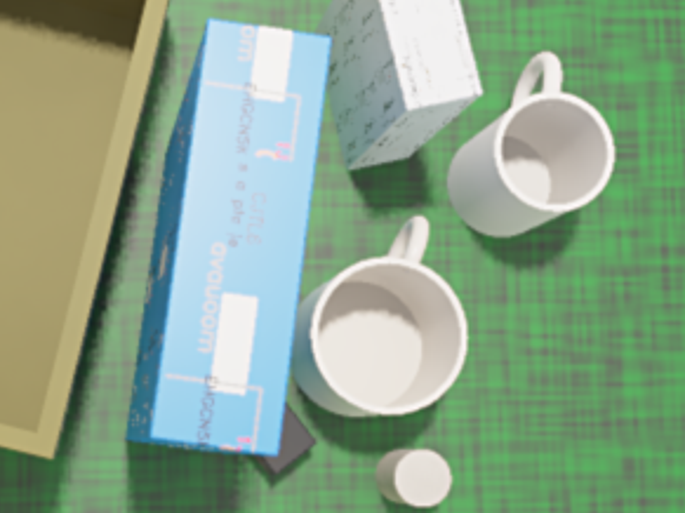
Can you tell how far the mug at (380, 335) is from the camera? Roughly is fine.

Estimated at 91cm.

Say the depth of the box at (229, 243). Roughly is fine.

I'd say 61cm.

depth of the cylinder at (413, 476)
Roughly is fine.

Around 85cm.

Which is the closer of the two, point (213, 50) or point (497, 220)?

Point (213, 50) is closer.

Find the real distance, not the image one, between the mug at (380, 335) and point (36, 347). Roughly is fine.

My estimate is 22cm.

